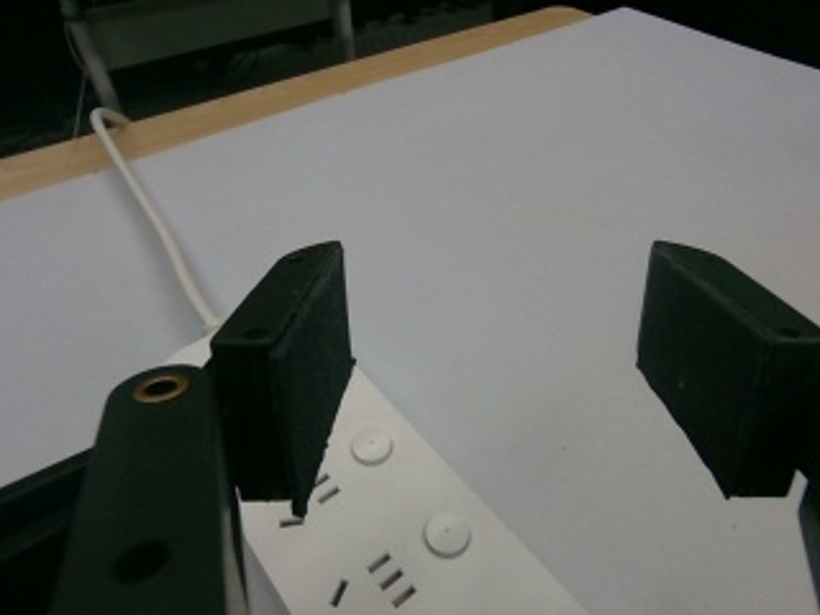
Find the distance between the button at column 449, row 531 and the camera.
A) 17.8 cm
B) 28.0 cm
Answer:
A) 17.8 cm
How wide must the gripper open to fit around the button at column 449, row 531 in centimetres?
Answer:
1.3 cm
